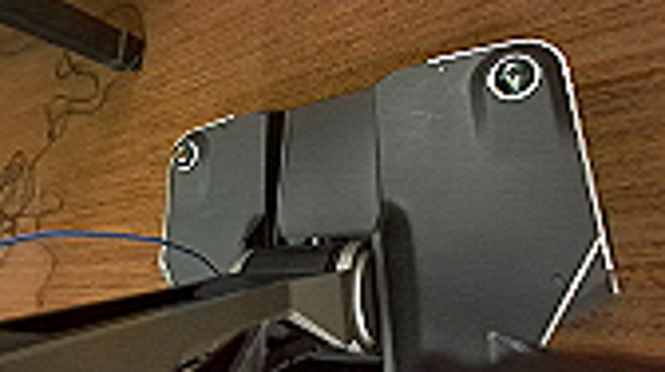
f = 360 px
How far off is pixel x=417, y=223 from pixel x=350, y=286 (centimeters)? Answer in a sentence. Measured point to point, pixel x=350, y=286 and pixel x=417, y=223 are 12.6 cm apart.
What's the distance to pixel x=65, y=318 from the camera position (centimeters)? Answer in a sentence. Pixel x=65, y=318 sits 22.5 cm from the camera.
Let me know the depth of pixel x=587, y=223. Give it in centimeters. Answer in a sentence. The estimated depth of pixel x=587, y=223 from the camera is 37.5 cm.
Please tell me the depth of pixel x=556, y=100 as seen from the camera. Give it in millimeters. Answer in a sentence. Seen from the camera, pixel x=556, y=100 lies at a depth of 413 mm.
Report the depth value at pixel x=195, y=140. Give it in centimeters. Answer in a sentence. The estimated depth of pixel x=195, y=140 from the camera is 66.3 cm.
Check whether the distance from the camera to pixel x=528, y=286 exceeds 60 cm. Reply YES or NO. NO
